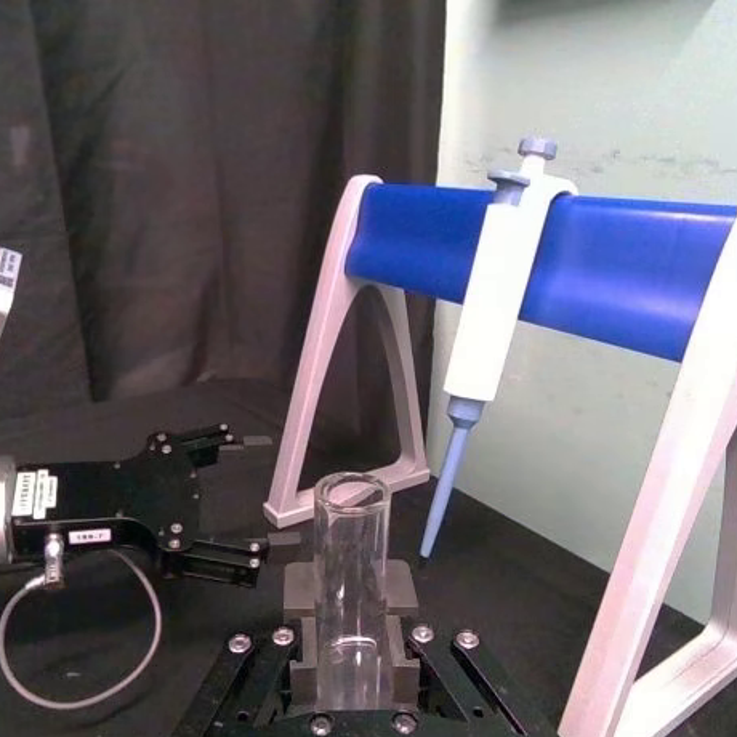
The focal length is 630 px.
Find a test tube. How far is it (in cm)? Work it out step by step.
Pixel: (353, 527)
Endpoints: (316, 592), (385, 591)
Apparent size = √((385 - 316)² + (592 - 591)²) = 69 px
Real size ≈ 1.5 cm
Distance = focal length × real size / apparent size = 630 × 1.5 / 69 = 13.7 cm
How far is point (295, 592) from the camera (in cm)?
14.8
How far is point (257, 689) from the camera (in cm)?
12.2
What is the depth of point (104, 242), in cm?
70.6
